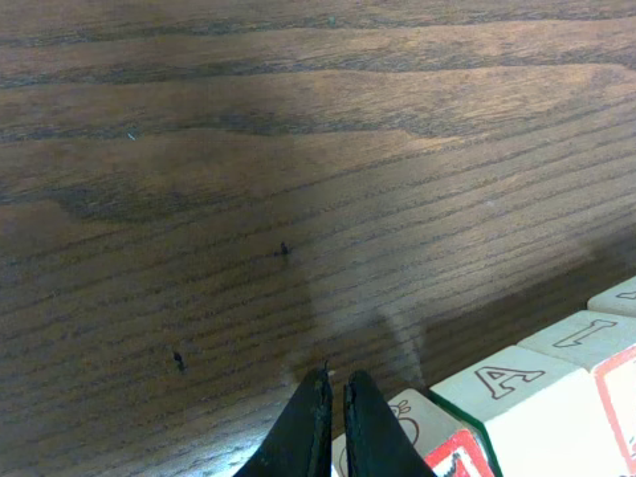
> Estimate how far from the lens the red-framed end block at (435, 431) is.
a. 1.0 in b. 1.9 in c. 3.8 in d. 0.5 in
c
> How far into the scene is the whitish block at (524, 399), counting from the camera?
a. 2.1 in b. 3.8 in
b
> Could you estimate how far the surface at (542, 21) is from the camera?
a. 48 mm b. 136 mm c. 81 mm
b
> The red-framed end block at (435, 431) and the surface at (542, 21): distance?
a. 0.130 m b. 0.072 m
a
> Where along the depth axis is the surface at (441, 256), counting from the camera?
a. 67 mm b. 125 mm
b
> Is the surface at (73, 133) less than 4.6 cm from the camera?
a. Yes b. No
b
